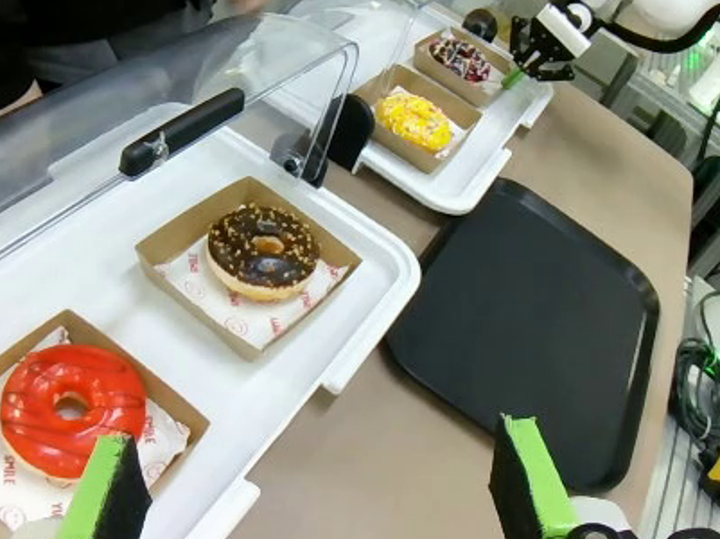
Prompt: How far is the spot at pixel column 42, row 448 from me, looking through this camera?
A. 28.5 inches
B. 13.5 inches
Response: B

Prompt: I'm checking: the spot at pixel column 237, row 173 further than 60 inches from the camera?
A. Yes
B. No
Response: B

Prompt: How far from the camera would you say the spot at pixel column 218, row 448 is?
A. 11.0 inches
B. 16.5 inches
Response: B

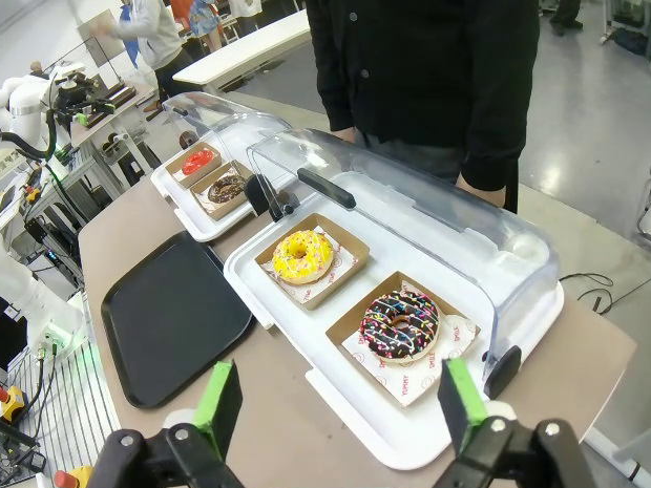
Prompt: How far is the spot at pixel column 334, row 400 from me, looking through this camera?
A. 56.1 inches
B. 104.3 inches
C. 30.1 inches
D. 16.2 inches
Response: D

Prompt: I'm checking: the spot at pixel column 152, row 245 further than 70 inches from the camera?
A. No
B. Yes
Response: A

Prompt: How far from the camera would you say the spot at pixel column 323, row 260 is?
A. 10.3 inches
B. 43.2 inches
C. 21.1 inches
D. 5.0 inches
Response: C

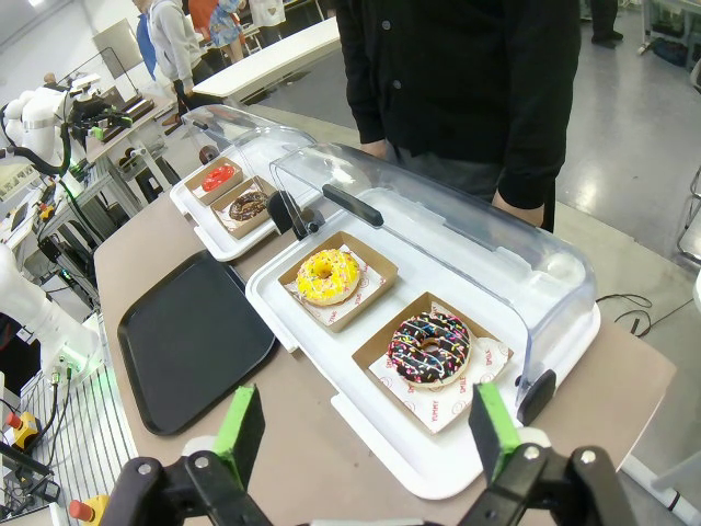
Prompt: How far is the spot at pixel column 405, row 442 from me, looking through this camera?
A. 23.5 inches
B. 15.6 inches
C. 10.3 inches
Response: B

Prompt: I'm checking: the spot at pixel column 324, row 395 further than 9 inches from the camera?
A. No
B. Yes
Response: B

Prompt: How far from the camera would you say the spot at pixel column 196, row 207 is?
A. 24.7 inches
B. 35.6 inches
Response: B

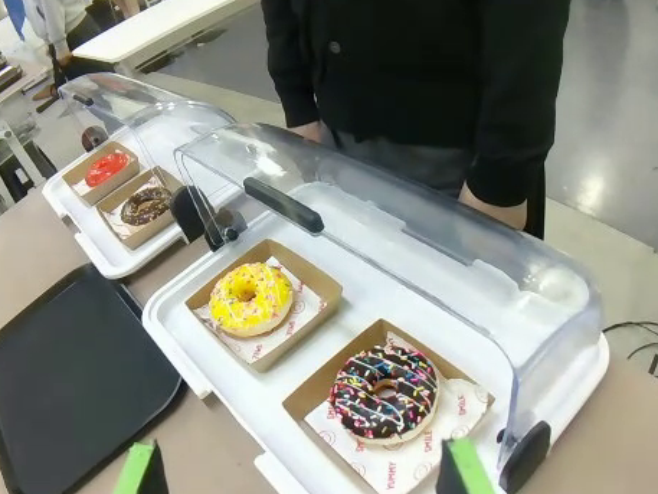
Prompt: How far is the spot at pixel column 177, row 26 from me, looking through this camera?
A. 34.6 inches
B. 63.2 inches
C. 211.0 inches
D. 115.4 inches
Response: B

Prompt: I'm checking: the spot at pixel column 405, row 365 further than 8 inches from the camera?
A. Yes
B. No
Response: A

Prompt: How far from the camera would you say the spot at pixel column 140, row 280 is?
A. 19.8 inches
B. 28.1 inches
Response: B

